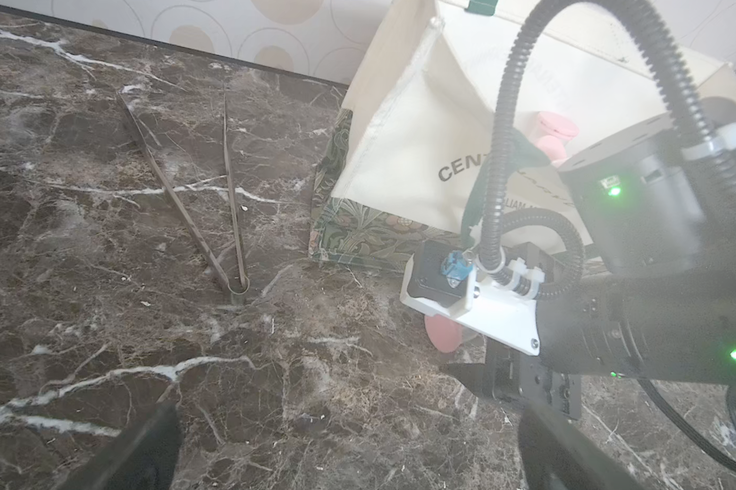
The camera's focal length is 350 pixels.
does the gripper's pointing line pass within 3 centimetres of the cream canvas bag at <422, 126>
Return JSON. {"result": false}
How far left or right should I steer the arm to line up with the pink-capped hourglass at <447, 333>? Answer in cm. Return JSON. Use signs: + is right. {"right_cm": 9.1}
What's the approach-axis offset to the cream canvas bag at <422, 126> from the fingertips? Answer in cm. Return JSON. {"result_cm": 17.9}
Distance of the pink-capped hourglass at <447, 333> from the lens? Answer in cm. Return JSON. {"result_cm": 32.4}
